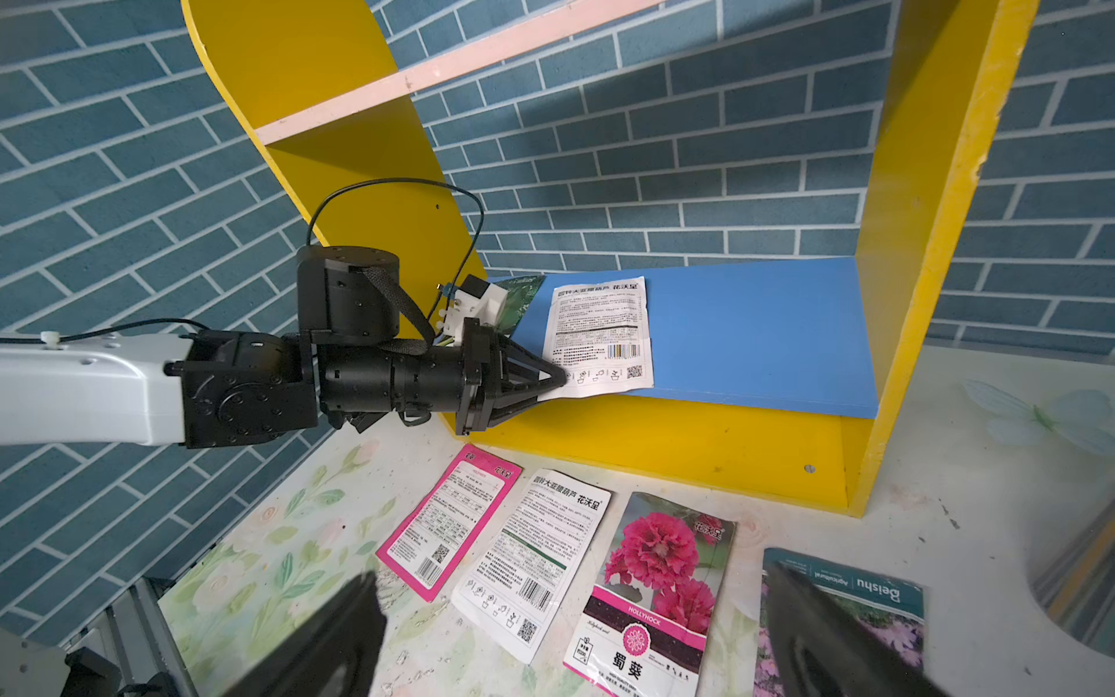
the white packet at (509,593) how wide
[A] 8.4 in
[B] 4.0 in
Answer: B
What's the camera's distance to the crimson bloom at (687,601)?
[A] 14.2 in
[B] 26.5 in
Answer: A
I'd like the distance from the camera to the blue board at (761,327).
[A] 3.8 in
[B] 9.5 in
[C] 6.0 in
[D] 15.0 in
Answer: D
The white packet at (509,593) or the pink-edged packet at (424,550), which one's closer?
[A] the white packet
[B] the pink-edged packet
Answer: A
